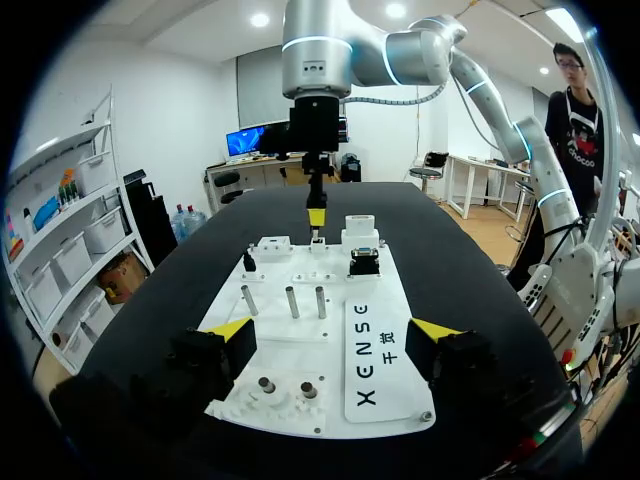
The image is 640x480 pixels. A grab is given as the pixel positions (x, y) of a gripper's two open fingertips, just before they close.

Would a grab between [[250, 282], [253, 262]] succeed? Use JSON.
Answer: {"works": true}

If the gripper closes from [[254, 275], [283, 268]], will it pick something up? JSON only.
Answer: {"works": false, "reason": "finger_hits_object"}

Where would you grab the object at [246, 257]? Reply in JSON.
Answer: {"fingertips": [[239, 272], [265, 269]]}

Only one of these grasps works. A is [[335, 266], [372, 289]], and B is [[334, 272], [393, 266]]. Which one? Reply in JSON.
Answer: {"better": "B", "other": "slips"}

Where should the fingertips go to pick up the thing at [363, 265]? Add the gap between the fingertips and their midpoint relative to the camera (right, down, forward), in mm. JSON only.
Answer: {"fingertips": [[347, 260], [384, 281]], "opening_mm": 67, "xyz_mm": [46, 34, 275]}

